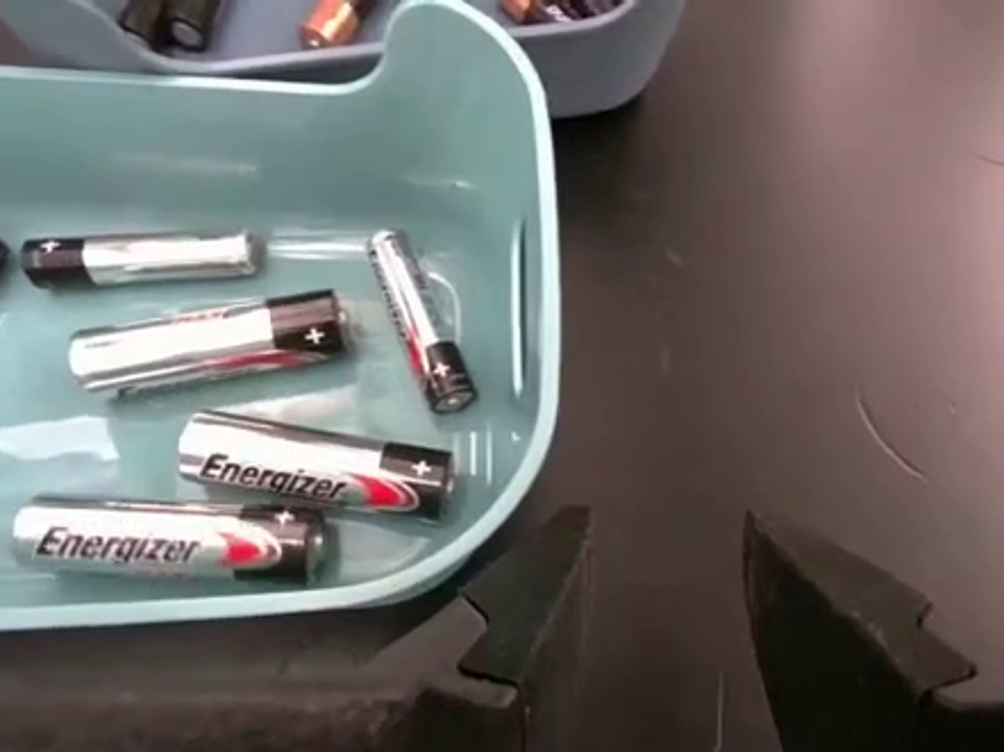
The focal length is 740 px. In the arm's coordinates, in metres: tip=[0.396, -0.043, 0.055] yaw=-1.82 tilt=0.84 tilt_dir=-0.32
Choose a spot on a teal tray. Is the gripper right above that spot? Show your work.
Teal tray: at (23, 151)
Spot straight below the gripper: (639, 612)
Error right in the picture ≈ -0.126 m
Error up in the picture ≈ 0.081 m
Picture right, in the arm's axes = (cos(yaw), sin(yaw)) = (cos(-1.82), sin(-1.82)) = (-0.247, -0.969)
Picture up, in the arm's axes = (-sin(yaw), cos(yaw)) = (0.969, -0.247)
Move = error right · picture right + error up · picture up = -0.126 · (-0.247, -0.969) + 0.081 · (0.969, -0.247) = (0.110, 0.102) m
New position = tip + move = (0.396, -0.043) + (0.110, 0.102) = (0.506, 0.059) m
Distance to move = √(0.110² + 0.102²) = 0.150 m
Lined up (within 0.02 m)? 0.150 ≥ 0.02, so no
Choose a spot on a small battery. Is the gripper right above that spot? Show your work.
Small battery: at (439, 364)
Spot straight below the gripper: (639, 612)
Error right in the picture ≈ -0.042 m
Error up in the picture ≈ 0.048 m
Picture right, in the arm's axes = (cos(yaw), sin(yaw)) = (cos(-1.82), sin(-1.82)) = (-0.247, -0.969)
Picture up, in the arm's axes = (-sin(yaw), cos(yaw)) = (0.969, -0.247)
Move = error right · picture right + error up · picture up = -0.042 · (-0.247, -0.969) + 0.048 · (0.969, -0.247) = (0.057, 0.029) m
New position = tip + move = (0.396, -0.043) + (0.057, 0.029) = (0.453, -0.014) m
Distance to move = √(0.057² + 0.029²) = 0.064 m
Lined up (within 0.02 m)? 0.064 ≥ 0.02, so no
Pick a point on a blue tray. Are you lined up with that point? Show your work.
Blue tray: at (593, 55)
Spot straight below the gripper: (639, 612)
Error right in the picture ≈ -0.011 m
Error up in the picture ≈ 0.124 m
Picture right, in the arm's axes = (cos(yaw), sin(yaw)) = (cos(-1.82), sin(-1.82)) = (-0.247, -0.969)
Picture up, in the arm's axes = (-sin(yaw), cos(yaw)) = (0.969, -0.247)
Move = error right · picture right + error up · picture up = -0.011 · (-0.247, -0.969) + 0.124 · (0.969, -0.247) = (0.123, -0.020) m
New position = tip + move = (0.396, -0.043) + (0.123, -0.020) = (0.519, -0.063) m
Distance to move = √(0.123² + (-0.020)²) = 0.125 m
Lined up (within 0.02 m)? 0.125 ≥ 0.02, so no
